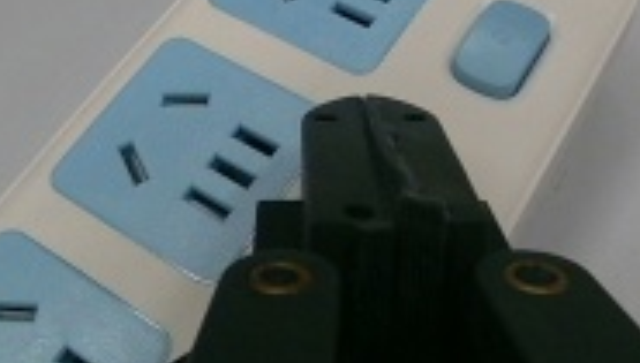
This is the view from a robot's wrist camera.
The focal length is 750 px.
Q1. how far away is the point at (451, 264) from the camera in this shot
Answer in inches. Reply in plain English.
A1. The distance between the camera and the point at (451, 264) comes out to 3.1 inches.

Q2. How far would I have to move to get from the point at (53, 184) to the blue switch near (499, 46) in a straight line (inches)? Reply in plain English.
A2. Straight-line distance, the point at (53, 184) to the blue switch near (499, 46): 2.9 inches.

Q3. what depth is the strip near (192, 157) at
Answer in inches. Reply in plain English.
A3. Looking through the camera, the strip near (192, 157) is about 4.6 inches away.

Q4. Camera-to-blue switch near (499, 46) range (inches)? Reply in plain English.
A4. The depth of the blue switch near (499, 46) is 4.8 inches.

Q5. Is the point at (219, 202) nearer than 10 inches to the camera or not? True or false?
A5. True.

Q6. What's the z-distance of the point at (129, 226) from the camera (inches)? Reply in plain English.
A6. Looking through the camera, the point at (129, 226) is about 4.4 inches away.

